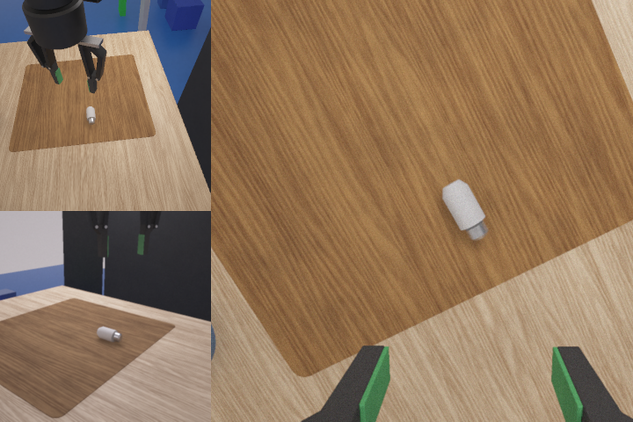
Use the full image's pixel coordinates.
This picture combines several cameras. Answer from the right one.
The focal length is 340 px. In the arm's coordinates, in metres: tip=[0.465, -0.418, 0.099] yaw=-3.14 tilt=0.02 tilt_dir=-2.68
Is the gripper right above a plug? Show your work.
Plug: pixel (465, 209)
Spot straight below the gripper: (466, 247)
Error right in the picture ≈ -0.001 m
Error up in the picture ≈ 0.038 m
Picture right, in the arm's axes = (cos(yaw), sin(yaw)) = (cos(-3.14), sin(-3.14)) = (-1.000, -0.002)
Picture up, in the arm's axes = (-sin(yaw), cos(yaw)) = (0.002, -1.000)
Move = error right * picture right + error up * picture up = -0.001 * (-1.000, -0.002) + 0.038 * (0.002, -1.000) = (0.001, -0.038) m
Target = tip + move = (0.465, -0.418) + (0.001, -0.038) = (0.466, -0.456) m
Distance to move = sqrt(0.001^2 + (-0.038)^2) = 0.038 m
Lined up (within 0.02 m)? 0.038 >= 0.02, so no
